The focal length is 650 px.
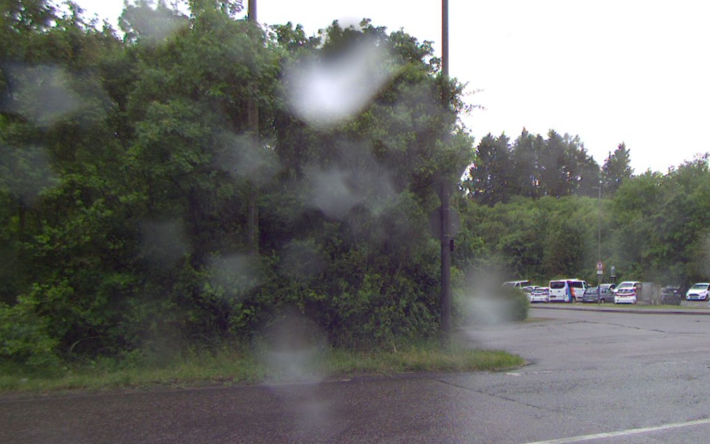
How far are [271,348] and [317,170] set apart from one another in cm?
323

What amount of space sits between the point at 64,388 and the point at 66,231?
2.18 meters

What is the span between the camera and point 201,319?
1080cm

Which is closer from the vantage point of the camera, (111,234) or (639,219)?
(111,234)

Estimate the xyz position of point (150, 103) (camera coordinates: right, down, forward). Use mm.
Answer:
(-2779, -1540, 9413)

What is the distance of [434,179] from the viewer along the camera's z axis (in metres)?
11.0

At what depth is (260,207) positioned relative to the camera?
39.4 ft

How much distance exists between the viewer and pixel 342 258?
11.3 metres

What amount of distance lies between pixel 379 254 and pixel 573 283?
43.8 meters

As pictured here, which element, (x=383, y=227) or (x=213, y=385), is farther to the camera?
(x=383, y=227)

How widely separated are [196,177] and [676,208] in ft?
202

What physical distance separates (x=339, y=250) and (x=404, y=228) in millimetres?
1246

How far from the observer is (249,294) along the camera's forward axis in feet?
37.6

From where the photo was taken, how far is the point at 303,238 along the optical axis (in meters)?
10.8

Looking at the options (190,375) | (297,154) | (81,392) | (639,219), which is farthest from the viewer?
(639,219)

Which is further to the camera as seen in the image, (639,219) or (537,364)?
(639,219)

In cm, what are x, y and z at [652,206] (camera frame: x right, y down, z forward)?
(3387, -178, 7139)

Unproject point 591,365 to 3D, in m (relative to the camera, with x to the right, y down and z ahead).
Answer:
(4.07, 2.36, 10.70)

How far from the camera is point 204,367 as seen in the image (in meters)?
9.06

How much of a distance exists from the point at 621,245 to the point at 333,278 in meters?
63.0

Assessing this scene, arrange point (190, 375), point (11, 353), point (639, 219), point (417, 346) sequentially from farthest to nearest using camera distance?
point (639, 219) → point (417, 346) → point (11, 353) → point (190, 375)

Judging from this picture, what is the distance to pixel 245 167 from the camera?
11.8 metres

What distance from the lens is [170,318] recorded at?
10.5m
